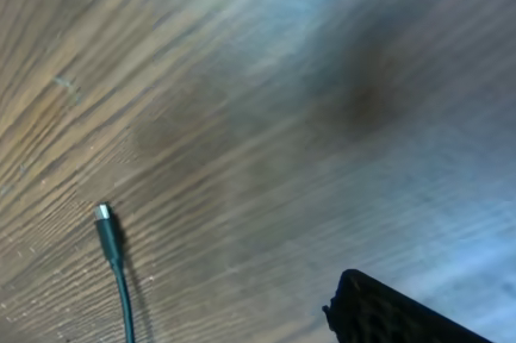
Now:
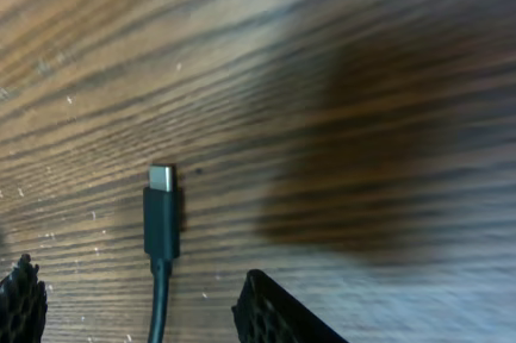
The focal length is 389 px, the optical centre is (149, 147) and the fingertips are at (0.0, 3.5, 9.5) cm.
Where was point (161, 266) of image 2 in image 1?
[114, 263]
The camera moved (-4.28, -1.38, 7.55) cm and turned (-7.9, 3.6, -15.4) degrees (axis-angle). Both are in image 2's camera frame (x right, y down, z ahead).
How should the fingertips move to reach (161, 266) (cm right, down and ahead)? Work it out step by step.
In image 1: (114, 263)
Lens distortion: small
Corrected for the turn = (114, 263) rotated by (7.9, -3.6, 15.4) degrees = (69, 192)
Shift in x = 69 − 161 = -92 px
Pixels from centre = 69 − 149 = -80 px
Depth = (focal length × move right − pixels from centre × move ahead) / shift = (389 × (-4.28) − (-80) × 7.55) / (-92) = (-1664.92 − (-604)) / (-92) = -1060.92 / (-92) = 11.5 cm
Right of the camera = (x − centre x) × depth / focal length = (161 − 149) × 11.5 / 389 = 0.4 cm
Down from the camera = (y − centre y) × depth / focal length = (266 − 147) × 11.5 / 389 = 3.5 cm
Offset = (right, down, depth) − fingertips = (0.4, 3.5, 11.5) − (0.0, 3.5, 9.5) = (0.4, 0.0, 2.0) cm
Between the fingers? no
